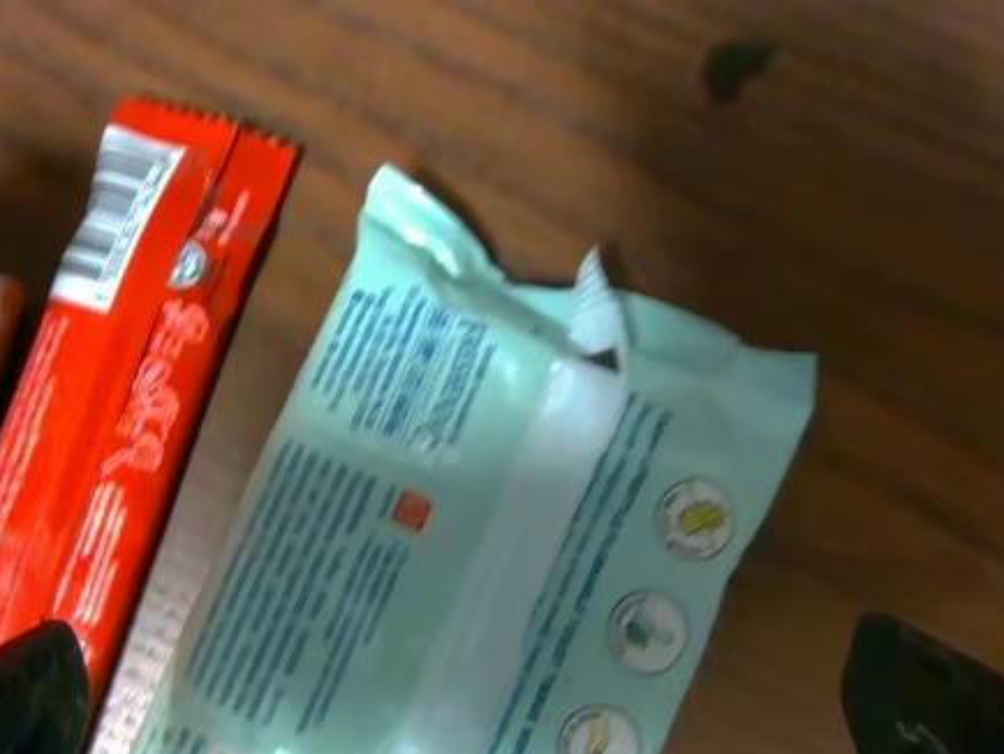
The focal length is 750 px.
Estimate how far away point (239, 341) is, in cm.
13.6
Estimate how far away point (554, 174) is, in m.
0.14
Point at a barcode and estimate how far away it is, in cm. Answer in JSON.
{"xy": [139, 160], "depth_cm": 13.1}
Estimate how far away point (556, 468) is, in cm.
11.5
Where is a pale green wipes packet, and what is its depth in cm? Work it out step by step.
Pixel: (530, 449)
Opposite edges: (245, 497), (684, 689)
Apparent size = sqrt((684 - 245)**2 + (689 - 497)**2) = 479 px
Physical size ~ 7.4 cm
Depth = focal length * physical size / apparent size = 750 * 7.4 / 479 = 11.6 cm
